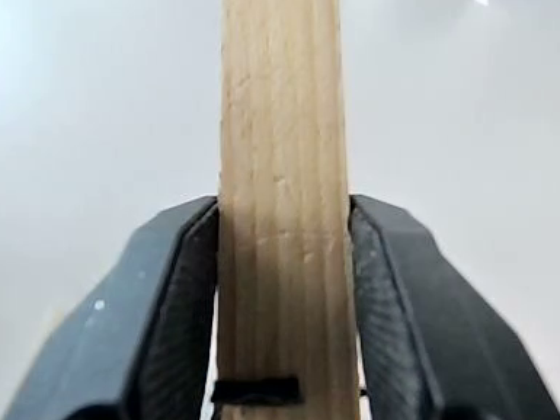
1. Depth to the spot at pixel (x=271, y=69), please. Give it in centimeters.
10.6 centimetres
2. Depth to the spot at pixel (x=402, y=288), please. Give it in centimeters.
6.5 centimetres
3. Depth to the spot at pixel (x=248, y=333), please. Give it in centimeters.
9.5 centimetres
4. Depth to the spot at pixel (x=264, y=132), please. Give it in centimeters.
10.3 centimetres
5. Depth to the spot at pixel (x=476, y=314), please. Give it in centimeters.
6.2 centimetres
